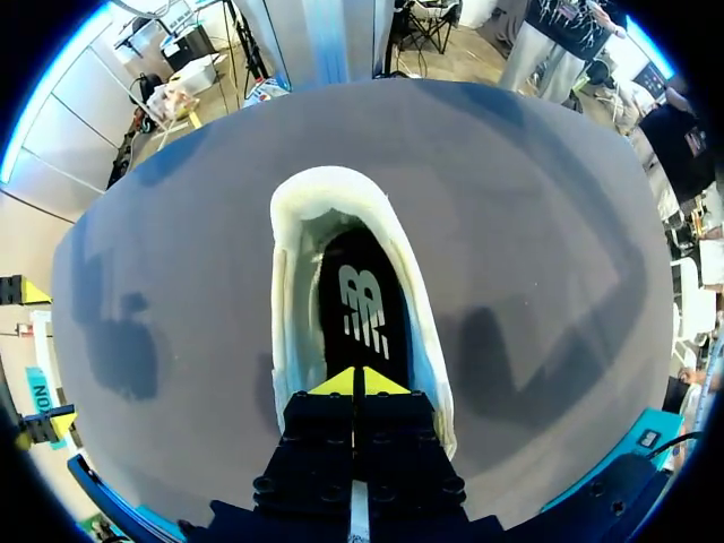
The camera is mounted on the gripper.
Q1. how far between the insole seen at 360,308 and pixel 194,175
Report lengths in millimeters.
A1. Around 251 mm

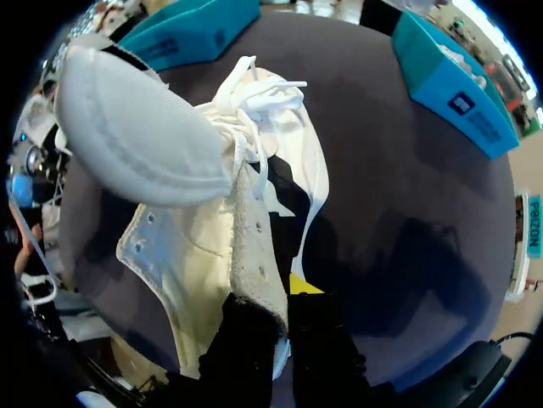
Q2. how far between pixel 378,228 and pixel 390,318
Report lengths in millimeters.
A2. Around 144 mm

